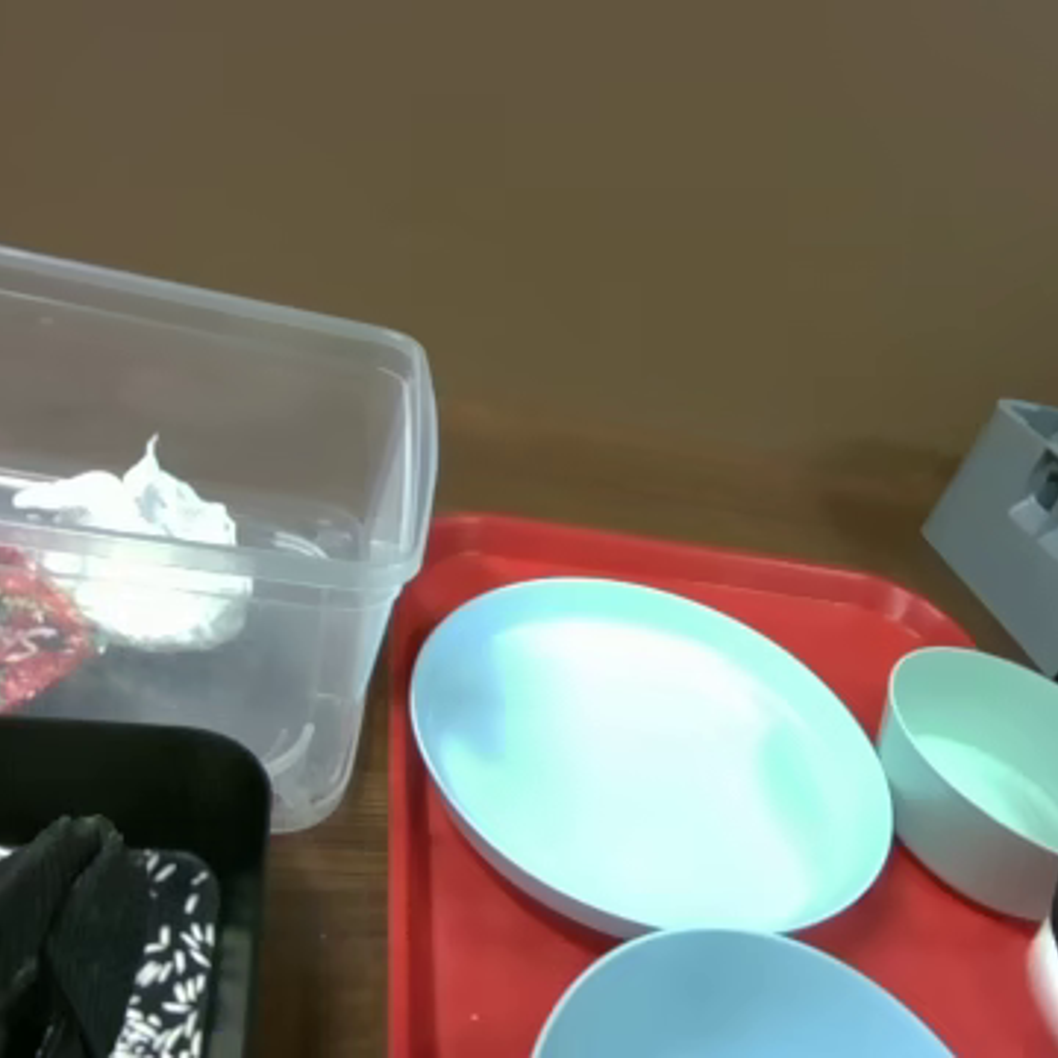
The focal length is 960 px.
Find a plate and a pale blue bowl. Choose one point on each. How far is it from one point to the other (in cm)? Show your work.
Plate: at (653, 765), depth ≈ 36.8 cm
Pale blue bowl: at (700, 994), depth ≈ 25.2 cm
Gap in the image plane ≈ 3.3 cm
Depth gap = 36.8 − 25.2 = 11.6 cm
Straight-line distance = √(gap in the image plane² + depth gap²) = √(3.3² + 11.6²) = 12.1 cm
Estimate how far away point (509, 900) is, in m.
0.298
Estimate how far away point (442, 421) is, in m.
0.583
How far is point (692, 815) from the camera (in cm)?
35.0
